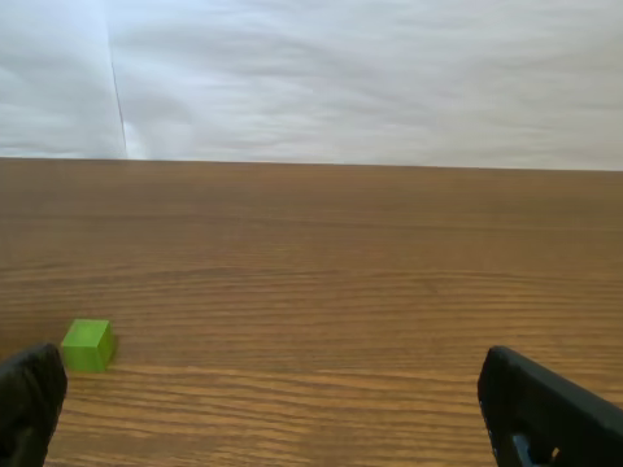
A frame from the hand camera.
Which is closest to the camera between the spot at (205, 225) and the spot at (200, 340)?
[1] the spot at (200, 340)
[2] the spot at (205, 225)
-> [1]
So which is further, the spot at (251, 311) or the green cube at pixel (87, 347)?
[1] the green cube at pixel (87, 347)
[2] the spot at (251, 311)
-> [2]
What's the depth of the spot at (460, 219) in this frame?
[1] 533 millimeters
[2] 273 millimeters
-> [1]
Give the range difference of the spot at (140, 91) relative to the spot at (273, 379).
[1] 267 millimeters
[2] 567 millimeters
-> [1]
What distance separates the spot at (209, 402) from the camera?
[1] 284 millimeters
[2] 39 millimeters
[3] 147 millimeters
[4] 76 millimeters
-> [1]
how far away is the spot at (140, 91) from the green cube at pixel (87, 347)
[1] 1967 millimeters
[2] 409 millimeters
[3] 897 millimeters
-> [2]
